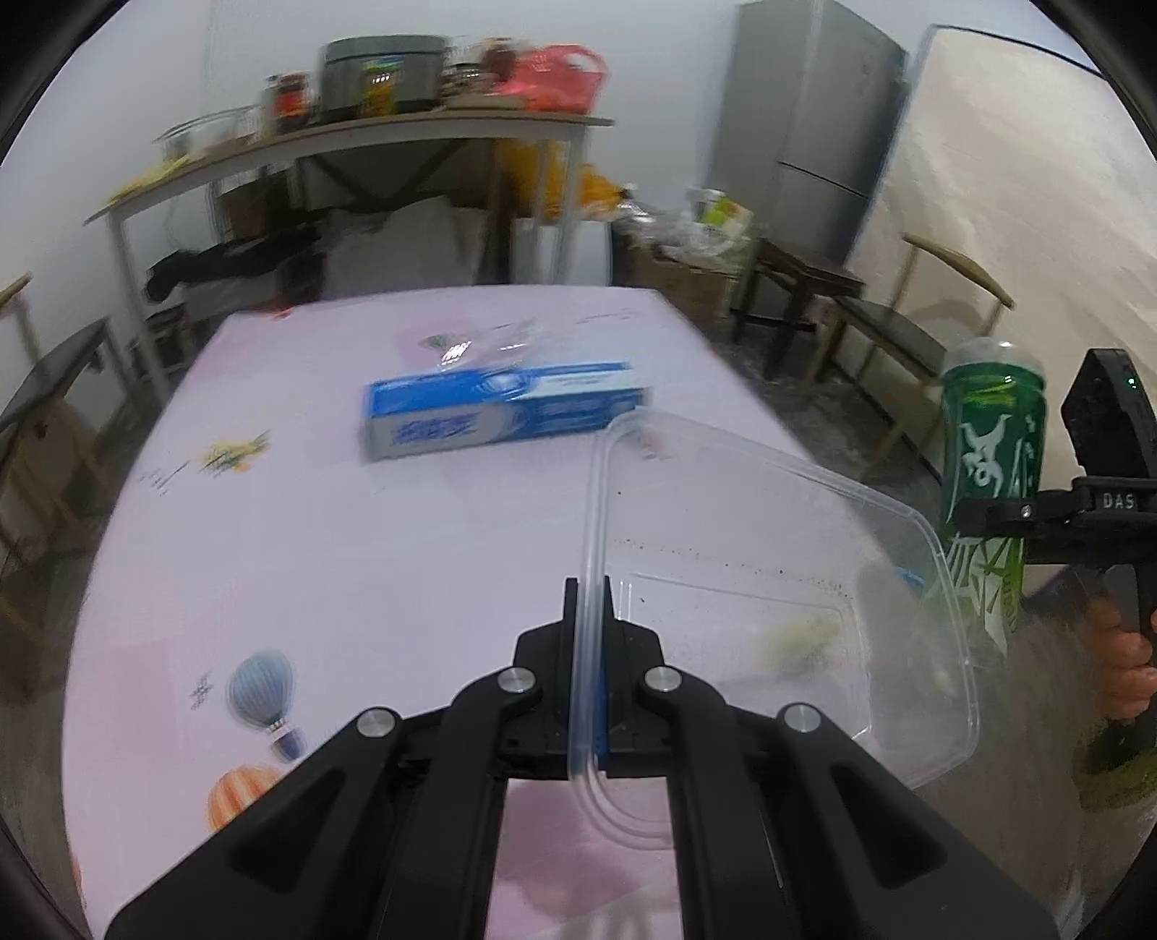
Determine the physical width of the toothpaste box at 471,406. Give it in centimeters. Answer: 5.2 cm or so.
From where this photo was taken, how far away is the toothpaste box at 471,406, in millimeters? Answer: 291 mm, roughly.
